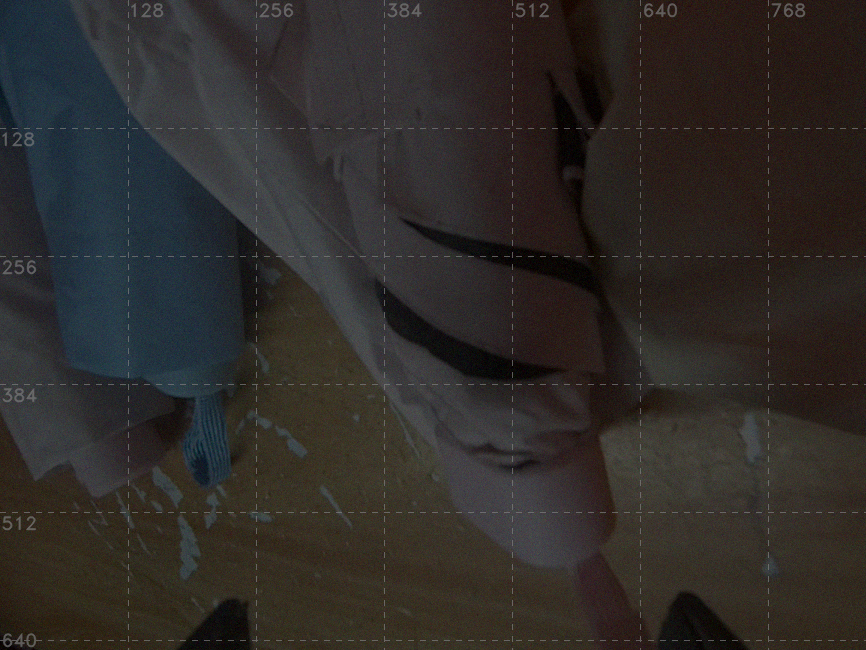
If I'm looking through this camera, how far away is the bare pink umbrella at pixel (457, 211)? 0.103 metres
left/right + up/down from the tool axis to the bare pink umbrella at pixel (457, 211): left: 0.002 metres, then up: 0.057 metres
